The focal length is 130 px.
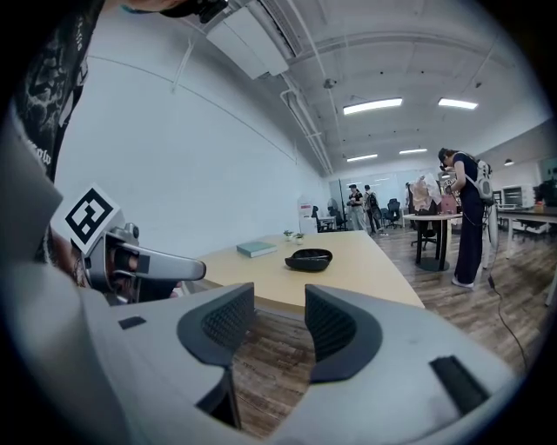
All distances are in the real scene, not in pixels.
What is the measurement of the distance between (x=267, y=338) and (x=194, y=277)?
116.2cm

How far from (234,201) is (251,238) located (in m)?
0.428

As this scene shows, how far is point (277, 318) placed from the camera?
1.097 m

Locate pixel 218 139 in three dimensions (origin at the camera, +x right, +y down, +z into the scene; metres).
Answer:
(-0.574, -0.772, 1.090)

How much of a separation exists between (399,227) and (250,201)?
575.2 cm

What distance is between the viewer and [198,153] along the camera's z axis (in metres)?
0.906

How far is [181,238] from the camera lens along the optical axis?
29.61 inches

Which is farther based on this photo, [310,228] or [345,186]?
[345,186]

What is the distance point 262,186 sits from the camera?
5.447ft

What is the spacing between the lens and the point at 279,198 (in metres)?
2.054

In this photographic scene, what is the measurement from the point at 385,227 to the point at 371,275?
224.43 inches

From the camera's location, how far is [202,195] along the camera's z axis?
0.924m

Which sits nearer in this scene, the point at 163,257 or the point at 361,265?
the point at 163,257

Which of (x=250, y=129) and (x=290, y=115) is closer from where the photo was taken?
(x=250, y=129)

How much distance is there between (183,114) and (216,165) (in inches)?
21.03

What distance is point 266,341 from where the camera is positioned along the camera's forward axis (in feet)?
2.714

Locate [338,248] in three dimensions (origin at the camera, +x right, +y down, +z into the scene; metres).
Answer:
(0.323, 0.156, 0.665)

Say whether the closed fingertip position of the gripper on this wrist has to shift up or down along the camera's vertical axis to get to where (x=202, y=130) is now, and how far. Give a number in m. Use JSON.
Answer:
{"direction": "up", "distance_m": 0.831}

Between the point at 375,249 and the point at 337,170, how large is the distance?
558.4 cm

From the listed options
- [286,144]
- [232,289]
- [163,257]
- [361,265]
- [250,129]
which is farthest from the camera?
[286,144]

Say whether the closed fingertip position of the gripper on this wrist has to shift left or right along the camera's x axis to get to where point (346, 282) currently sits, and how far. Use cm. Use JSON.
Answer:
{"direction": "right", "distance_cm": 19.8}

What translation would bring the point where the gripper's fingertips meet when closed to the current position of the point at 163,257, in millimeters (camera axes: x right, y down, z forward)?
(-115, -12, 3)

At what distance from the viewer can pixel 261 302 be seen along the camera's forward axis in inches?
12.64

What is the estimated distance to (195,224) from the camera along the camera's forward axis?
0.854 metres

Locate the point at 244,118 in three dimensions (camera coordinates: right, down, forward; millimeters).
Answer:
(-446, -1312, 1434)

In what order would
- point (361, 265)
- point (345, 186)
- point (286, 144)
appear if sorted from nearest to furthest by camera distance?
1. point (361, 265)
2. point (286, 144)
3. point (345, 186)

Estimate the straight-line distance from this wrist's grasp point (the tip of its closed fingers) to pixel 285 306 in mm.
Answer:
240
